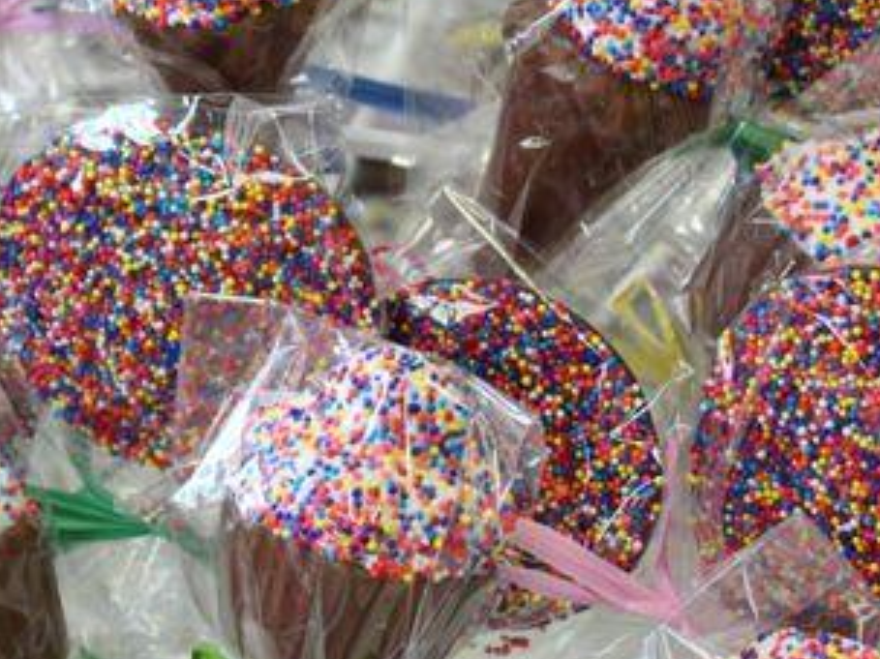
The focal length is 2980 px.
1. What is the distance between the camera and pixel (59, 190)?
Somewhere near 57.2 centimeters.
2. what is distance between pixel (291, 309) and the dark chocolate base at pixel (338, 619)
approx 5.9 centimeters
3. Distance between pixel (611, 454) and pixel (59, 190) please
roughly 11.7 centimeters
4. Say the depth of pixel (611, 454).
The camera is 56.8 centimeters from pixel (611, 454).
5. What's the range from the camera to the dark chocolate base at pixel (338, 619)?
Looks like 52.3 centimeters.
